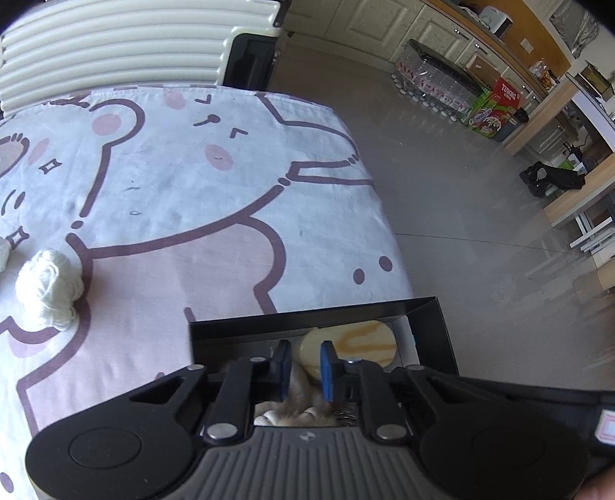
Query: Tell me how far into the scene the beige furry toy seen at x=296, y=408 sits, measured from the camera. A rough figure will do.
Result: about 7 inches
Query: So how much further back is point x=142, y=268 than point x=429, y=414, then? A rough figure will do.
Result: about 6 inches
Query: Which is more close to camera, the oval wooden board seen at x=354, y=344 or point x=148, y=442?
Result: point x=148, y=442
